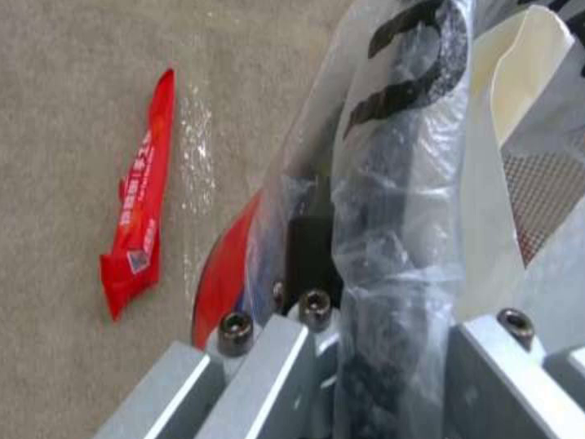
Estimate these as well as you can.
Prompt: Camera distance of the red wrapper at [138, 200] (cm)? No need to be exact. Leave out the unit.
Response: 44

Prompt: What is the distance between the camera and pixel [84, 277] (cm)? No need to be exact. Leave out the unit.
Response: 43

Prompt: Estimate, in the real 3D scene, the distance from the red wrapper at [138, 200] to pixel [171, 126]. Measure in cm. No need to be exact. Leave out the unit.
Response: 9

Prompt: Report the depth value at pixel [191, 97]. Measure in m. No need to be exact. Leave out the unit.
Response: 0.55

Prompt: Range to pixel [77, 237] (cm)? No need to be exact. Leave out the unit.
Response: 44

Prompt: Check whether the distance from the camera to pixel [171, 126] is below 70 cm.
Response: Yes

